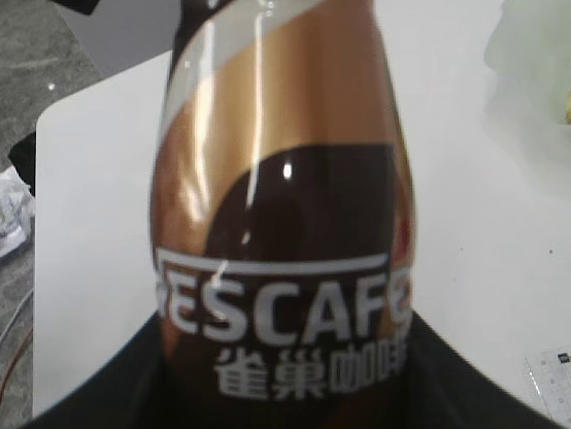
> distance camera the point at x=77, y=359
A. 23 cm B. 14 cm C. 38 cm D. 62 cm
C
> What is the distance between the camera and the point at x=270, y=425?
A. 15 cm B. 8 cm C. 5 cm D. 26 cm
B
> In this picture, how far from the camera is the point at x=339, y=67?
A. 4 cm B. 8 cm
B
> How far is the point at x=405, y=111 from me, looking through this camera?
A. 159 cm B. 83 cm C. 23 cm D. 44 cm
D
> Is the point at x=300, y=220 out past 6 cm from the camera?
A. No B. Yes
B
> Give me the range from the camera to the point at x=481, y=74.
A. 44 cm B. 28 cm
A
